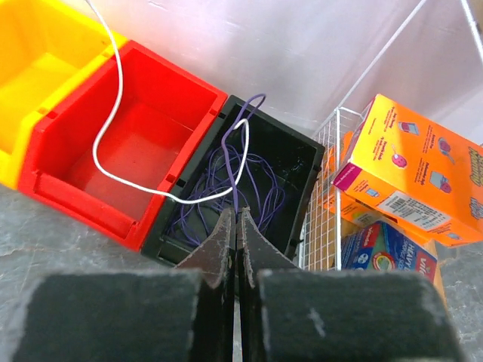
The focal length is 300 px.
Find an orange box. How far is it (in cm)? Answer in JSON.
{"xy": [406, 166], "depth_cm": 26.4}
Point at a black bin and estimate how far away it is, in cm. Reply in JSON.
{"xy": [294, 156], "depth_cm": 34.6}
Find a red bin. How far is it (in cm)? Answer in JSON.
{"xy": [168, 109], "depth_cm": 35.7}
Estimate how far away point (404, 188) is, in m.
0.253
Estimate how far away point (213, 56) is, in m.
0.368
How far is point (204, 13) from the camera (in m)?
0.320
